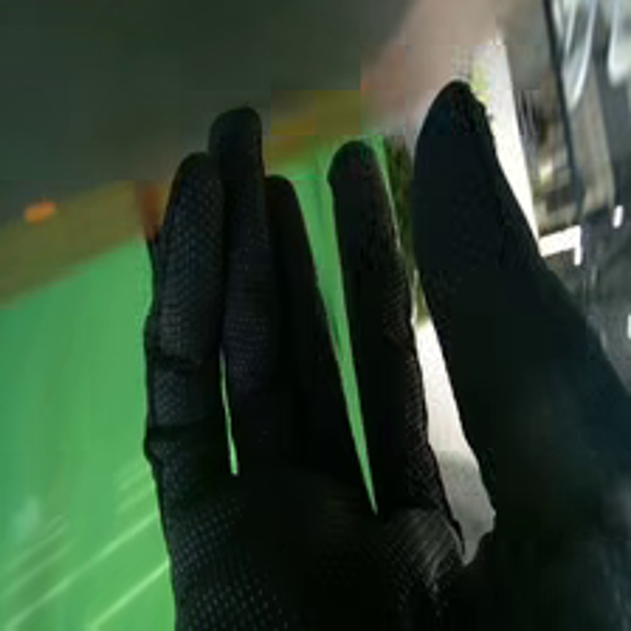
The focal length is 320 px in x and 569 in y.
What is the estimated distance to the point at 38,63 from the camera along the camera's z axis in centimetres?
14.5

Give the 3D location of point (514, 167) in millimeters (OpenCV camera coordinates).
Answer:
(1811, -760, 2927)

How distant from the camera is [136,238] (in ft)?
1.20

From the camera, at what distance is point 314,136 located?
399 mm

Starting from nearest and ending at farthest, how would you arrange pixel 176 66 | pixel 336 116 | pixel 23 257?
1. pixel 176 66
2. pixel 23 257
3. pixel 336 116

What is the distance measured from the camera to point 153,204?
12.40 inches

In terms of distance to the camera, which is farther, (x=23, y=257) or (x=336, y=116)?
(x=336, y=116)

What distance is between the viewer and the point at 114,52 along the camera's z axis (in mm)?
159

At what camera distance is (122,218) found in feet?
1.00

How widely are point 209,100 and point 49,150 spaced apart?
98 mm

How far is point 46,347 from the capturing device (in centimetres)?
36.9

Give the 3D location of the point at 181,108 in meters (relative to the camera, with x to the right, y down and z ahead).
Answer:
(-0.096, -0.081, 0.222)

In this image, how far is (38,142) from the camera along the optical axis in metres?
0.18

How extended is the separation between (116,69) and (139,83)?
0.02m

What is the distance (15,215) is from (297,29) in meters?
0.21

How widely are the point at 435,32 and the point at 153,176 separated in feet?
0.95

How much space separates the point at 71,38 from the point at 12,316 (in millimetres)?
303

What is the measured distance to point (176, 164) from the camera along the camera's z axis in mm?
278

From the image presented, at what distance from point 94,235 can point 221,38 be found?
0.20m

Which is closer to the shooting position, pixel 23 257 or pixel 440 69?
pixel 23 257

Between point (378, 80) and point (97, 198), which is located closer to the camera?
point (97, 198)

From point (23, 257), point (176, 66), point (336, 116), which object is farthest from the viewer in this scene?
point (336, 116)

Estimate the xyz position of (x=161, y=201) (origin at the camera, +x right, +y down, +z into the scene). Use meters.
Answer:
(-0.159, -0.064, 0.322)
